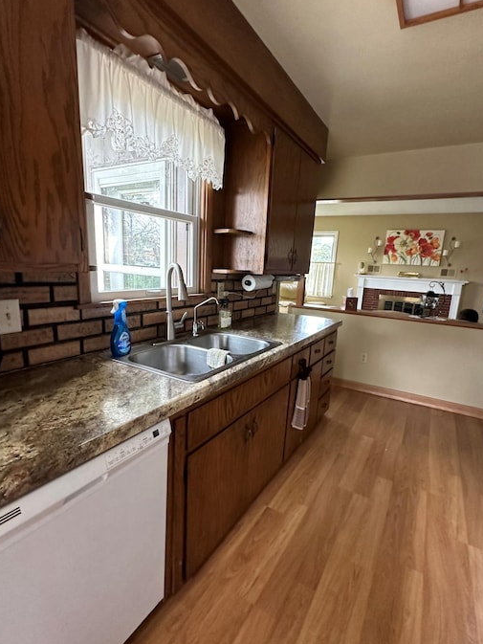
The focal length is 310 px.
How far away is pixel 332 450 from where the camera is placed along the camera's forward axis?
2.37 meters

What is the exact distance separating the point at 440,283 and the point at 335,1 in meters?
6.07

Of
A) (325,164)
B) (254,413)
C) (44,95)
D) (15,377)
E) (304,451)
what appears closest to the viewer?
(44,95)

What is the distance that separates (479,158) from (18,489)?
11.4 ft

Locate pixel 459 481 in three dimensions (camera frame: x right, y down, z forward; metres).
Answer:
(1.49, 1.10, 2.08)

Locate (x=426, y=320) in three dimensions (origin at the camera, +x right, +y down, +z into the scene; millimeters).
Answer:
(1918, -10, 3228)

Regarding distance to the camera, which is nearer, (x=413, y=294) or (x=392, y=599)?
(x=392, y=599)

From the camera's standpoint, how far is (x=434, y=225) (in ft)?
20.9

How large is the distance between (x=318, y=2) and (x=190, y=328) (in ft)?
5.36

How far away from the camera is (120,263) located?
5.54 ft

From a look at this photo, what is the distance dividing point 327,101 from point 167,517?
256 centimetres

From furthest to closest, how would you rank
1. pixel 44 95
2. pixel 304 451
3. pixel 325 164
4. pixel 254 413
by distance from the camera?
pixel 325 164
pixel 304 451
pixel 254 413
pixel 44 95

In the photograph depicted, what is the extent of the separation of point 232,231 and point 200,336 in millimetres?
713

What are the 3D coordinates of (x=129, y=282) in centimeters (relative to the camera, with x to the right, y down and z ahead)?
(-62, -21, 176)

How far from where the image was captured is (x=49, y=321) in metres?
1.26

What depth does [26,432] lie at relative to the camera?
0.80 metres

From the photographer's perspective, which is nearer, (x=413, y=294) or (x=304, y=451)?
(x=304, y=451)

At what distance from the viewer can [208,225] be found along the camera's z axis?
2.10 meters

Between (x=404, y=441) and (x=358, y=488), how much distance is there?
2.72 ft

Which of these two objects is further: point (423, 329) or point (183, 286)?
point (423, 329)

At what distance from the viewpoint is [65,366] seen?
1.26 m

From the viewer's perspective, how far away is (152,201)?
1838 millimetres

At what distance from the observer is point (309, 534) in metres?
1.61
